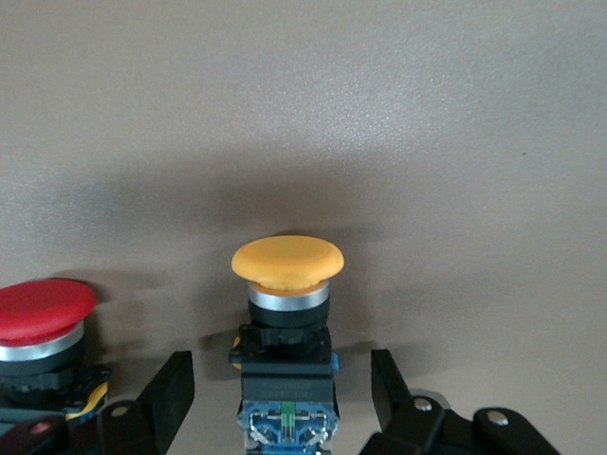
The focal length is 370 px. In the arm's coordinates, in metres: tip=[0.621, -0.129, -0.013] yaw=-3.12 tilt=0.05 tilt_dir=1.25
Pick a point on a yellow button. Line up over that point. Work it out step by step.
Yellow button: at (285, 322)
Where the gripper would land: (281, 362)
Error right in the image ≈ 0.005 m
Error up in the image ≈ 0.032 m
Image right, in the arm's axes = (cos(yaw), sin(yaw)) = (cos(-3.12), sin(-3.12)) = (-1.000, -0.022)
Image up, in the arm's axes = (-sin(yaw), cos(yaw)) = (0.022, -1.000)
Move = error right · image right + error up · image up = 0.005 · (-1.000, -0.022) + 0.032 · (0.022, -1.000) = (-0.004, -0.032) m
New position = tip + move = (0.621, -0.129) + (-0.004, -0.032) = (0.617, -0.161) m
Length of the move = √((-0.004)² + (-0.032)²) = 0.032 m
Lined up to begin with (within 0.02 m)? 0.032 ≥ 0.02, so no
